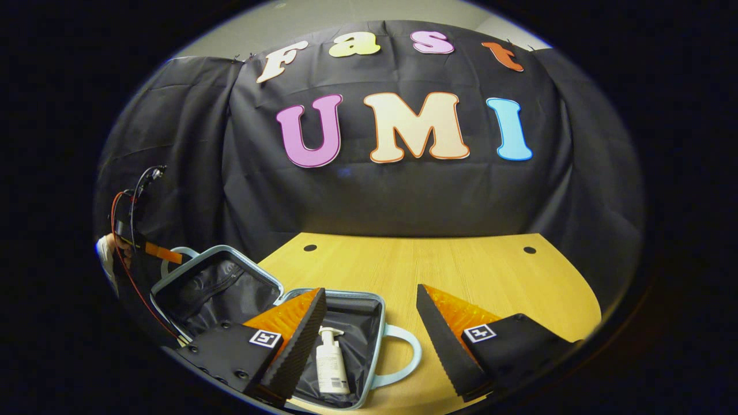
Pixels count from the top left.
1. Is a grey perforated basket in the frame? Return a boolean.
false
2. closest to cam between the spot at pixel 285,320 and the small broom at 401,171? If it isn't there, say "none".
none
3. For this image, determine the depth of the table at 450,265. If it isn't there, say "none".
52.9cm
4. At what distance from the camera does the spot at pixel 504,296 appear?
34.2cm
